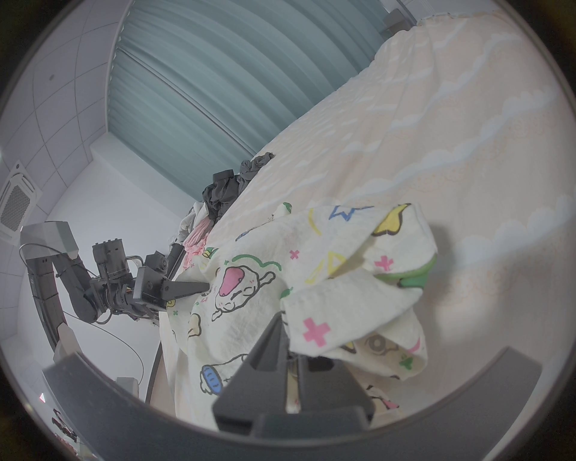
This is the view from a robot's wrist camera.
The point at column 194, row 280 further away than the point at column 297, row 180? No
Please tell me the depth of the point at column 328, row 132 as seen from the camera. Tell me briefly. About 0.303 m from the camera.
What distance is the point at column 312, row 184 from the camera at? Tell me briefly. Roughly 0.220 m from the viewpoint.
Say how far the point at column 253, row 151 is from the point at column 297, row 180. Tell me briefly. It comes to 1.535 m.
